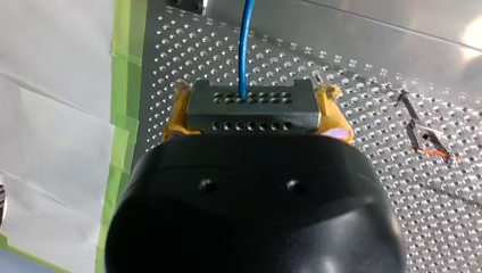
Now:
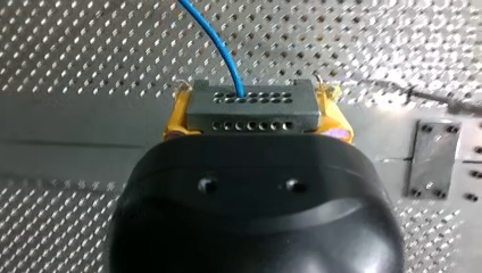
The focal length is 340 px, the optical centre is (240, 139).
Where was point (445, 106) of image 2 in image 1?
out of view
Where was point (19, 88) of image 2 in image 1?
out of view
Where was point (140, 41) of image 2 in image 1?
out of view
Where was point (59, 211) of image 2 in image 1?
[274, 73]
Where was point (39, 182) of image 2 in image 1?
[265, 39]
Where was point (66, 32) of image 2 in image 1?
out of view
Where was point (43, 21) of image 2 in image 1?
out of view
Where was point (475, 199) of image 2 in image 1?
out of view
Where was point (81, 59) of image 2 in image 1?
out of view
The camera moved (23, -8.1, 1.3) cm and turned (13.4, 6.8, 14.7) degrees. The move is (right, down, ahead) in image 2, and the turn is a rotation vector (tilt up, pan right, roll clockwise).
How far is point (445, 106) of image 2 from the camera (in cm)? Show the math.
Match in image 1: out of view, so can't triangulate
Depth ~ 40.7 cm
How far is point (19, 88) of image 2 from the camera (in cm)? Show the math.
Match in image 1: out of view, so can't triangulate
Depth ~ 43.7 cm
